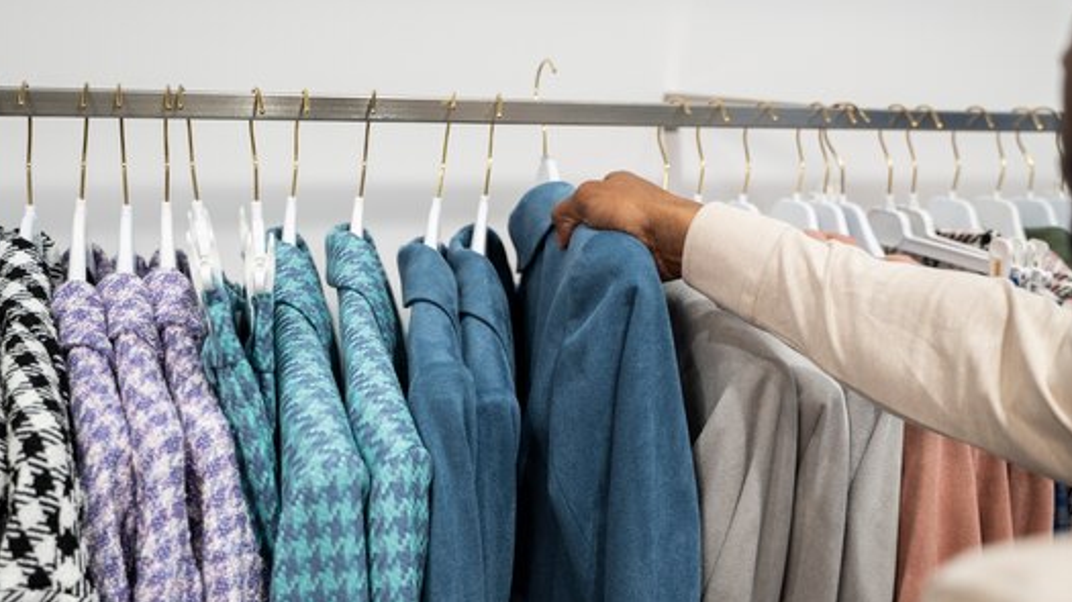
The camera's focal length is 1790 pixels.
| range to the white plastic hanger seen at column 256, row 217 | 1.80 m. |
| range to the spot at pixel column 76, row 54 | 2.17 m. |
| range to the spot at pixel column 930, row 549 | 1.69 m. |
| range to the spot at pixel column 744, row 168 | 2.54 m. |
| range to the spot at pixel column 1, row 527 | 1.48 m. |
